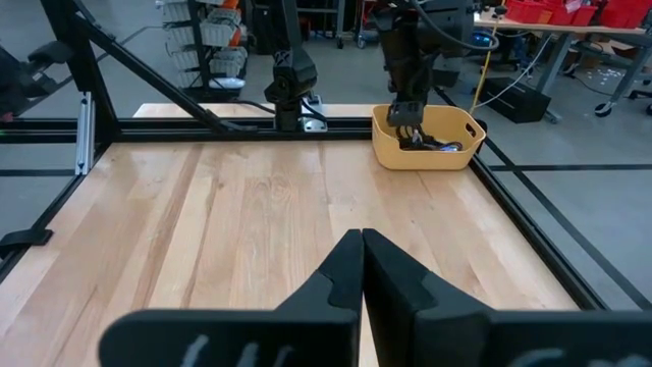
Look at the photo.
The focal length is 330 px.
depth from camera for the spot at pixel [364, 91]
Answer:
3.04 m
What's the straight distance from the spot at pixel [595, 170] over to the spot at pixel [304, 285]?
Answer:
2.79 m
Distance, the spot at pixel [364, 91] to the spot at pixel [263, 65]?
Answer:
1.15 m
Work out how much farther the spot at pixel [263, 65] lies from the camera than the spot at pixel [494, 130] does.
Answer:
0.87 m
